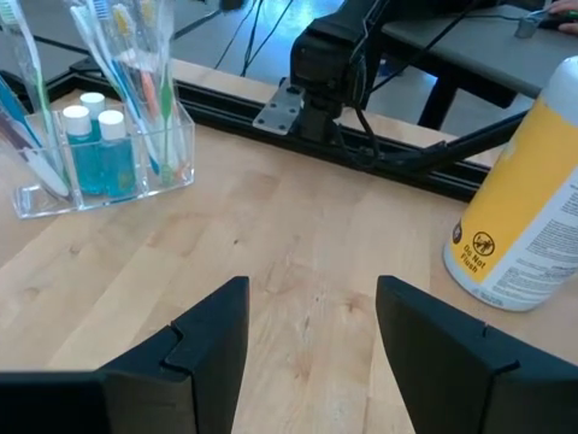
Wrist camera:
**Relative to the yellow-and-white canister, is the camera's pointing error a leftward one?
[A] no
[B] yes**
B

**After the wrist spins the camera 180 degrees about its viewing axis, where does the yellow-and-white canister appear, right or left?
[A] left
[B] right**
A

